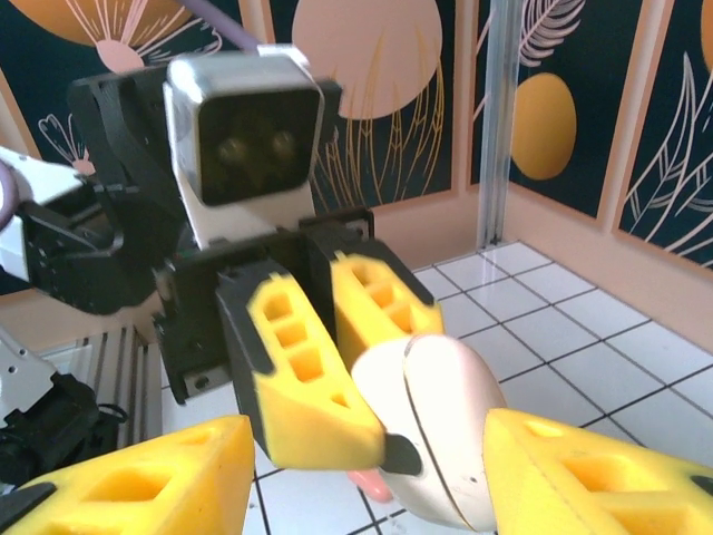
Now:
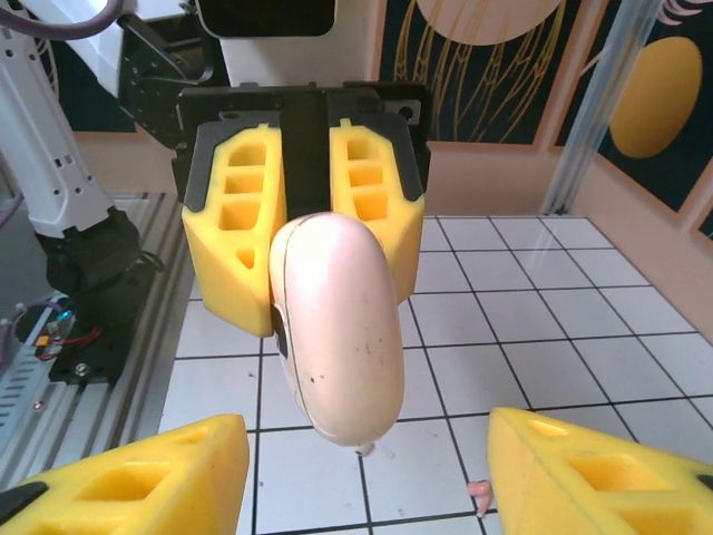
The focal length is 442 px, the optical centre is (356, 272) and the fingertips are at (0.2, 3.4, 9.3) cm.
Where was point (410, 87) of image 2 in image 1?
[355, 211]
